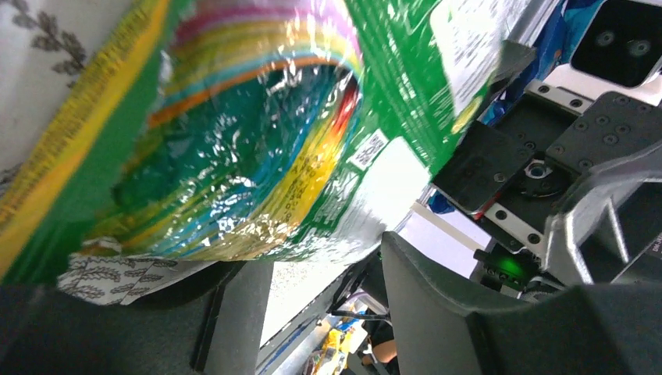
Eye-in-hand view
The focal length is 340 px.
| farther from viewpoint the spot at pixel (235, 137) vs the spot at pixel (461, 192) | the spot at pixel (461, 192) |
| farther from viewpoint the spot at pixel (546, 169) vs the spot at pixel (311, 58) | the spot at pixel (546, 169) |
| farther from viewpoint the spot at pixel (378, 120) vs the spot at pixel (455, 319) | the spot at pixel (378, 120) |
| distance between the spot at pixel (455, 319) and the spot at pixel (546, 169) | 16.0 cm |
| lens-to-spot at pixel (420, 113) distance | 10.6 cm |
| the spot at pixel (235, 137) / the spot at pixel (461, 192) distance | 15.8 cm |
